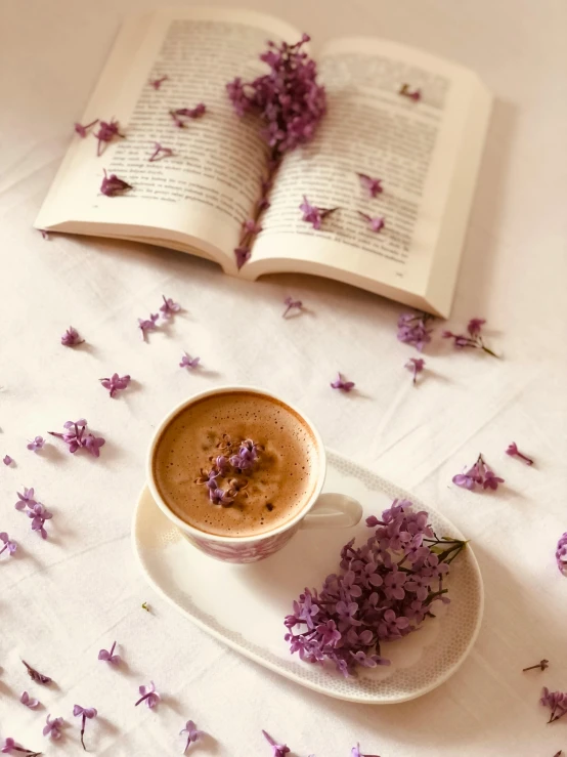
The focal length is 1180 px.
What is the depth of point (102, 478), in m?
0.614
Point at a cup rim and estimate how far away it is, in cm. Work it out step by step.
Position in the image: (219, 536)
Edges: (145, 460), (323, 476)
Apparent span = sqrt((323 - 145)**2 + (476 - 460)**2) = 179 px
True span ~ 8.1 cm
Distance from the camera = focal length * true span / apparent span = 1180 * 8.1 / 179 = 53.4 cm
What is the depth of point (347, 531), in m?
0.587
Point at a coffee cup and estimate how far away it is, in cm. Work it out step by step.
Position in the image: (302, 509)
Edges: (155, 433), (351, 526)
Apparent span = sqrt((351 - 155)**2 + (526 - 433)**2) = 217 px
True span ~ 10.2 cm
Distance from the camera = focal length * true span / apparent span = 1180 * 10.2 / 217 = 55.5 cm
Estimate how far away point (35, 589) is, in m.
0.583
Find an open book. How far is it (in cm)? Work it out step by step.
Position in the image: (315, 171)
Edges: (76, 137), (472, 183)
Apparent span = sqrt((472 - 76)**2 + (183 - 137)**2) = 399 px
True span ~ 24.2 cm
Distance from the camera = focal length * true span / apparent span = 1180 * 24.2 / 399 = 71.6 cm
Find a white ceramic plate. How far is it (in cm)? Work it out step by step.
Position in the image: (298, 569)
Edges: (138, 556), (476, 633)
Apparent span = sqrt((476 - 138)**2 + (633 - 556)**2) = 347 px
True span ~ 16.7 cm
Distance from the camera = focal length * true span / apparent span = 1180 * 16.7 / 347 = 56.8 cm
